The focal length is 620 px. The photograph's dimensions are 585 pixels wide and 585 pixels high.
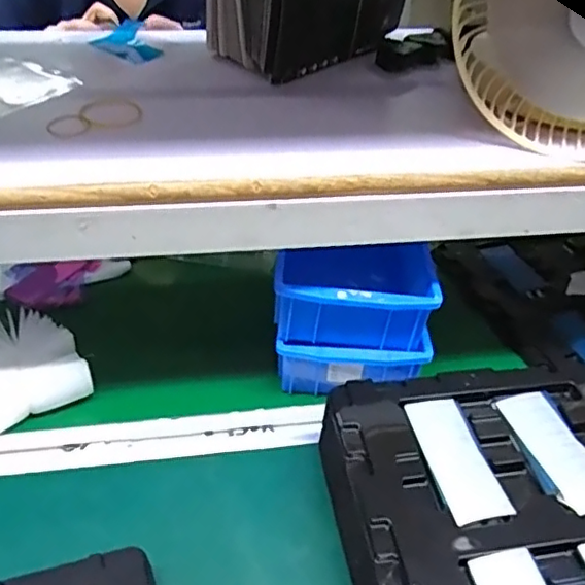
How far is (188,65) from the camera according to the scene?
0.545 m

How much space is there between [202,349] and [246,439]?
1.200ft

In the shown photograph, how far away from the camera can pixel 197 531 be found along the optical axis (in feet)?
1.492

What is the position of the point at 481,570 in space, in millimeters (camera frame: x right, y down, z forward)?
(113, 167, 370)

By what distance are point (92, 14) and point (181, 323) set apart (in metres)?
0.401

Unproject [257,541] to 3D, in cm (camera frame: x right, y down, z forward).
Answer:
(-2.6, 18.3, 45.3)

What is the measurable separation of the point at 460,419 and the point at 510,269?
1.073 ft

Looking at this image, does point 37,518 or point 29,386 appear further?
point 29,386

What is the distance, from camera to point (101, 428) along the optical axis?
52.3 cm

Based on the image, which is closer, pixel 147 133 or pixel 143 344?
pixel 147 133

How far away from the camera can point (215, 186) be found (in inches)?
15.66

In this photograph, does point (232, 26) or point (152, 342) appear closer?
point (232, 26)

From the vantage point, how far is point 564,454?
1.426 ft

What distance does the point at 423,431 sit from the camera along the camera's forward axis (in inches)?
17.55

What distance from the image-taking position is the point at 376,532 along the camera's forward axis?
38.7cm

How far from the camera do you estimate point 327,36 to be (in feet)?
1.754

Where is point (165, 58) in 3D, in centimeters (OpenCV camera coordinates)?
(-11.2, -20.5, 55.1)

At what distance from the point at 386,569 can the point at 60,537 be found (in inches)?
9.26

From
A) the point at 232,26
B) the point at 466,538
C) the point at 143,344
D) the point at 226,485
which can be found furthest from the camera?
the point at 143,344

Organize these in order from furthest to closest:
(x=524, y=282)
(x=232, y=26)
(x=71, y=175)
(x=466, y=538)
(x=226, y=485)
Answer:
(x=524, y=282) → (x=232, y=26) → (x=226, y=485) → (x=71, y=175) → (x=466, y=538)

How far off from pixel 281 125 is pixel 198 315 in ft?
1.256

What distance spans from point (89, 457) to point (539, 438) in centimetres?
35.2

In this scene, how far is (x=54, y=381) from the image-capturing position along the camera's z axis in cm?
51.4
